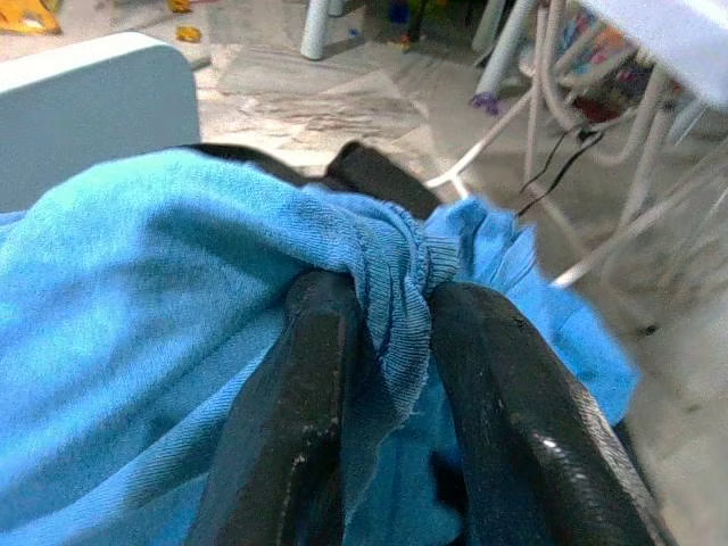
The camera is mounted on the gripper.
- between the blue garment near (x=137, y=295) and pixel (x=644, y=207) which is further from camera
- pixel (x=644, y=207)
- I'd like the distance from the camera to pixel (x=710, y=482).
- 34.8 in
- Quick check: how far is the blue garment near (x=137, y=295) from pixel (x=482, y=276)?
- 6.6 in
